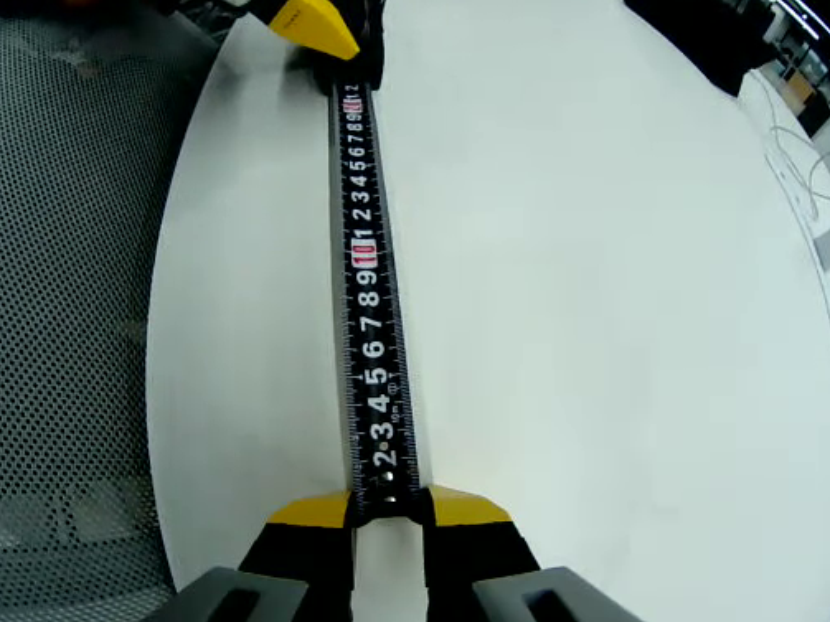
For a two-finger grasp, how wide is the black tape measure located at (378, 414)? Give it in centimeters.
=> Roughly 2.2 centimeters.
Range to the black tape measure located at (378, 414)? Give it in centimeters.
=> About 12.2 centimeters from the camera.
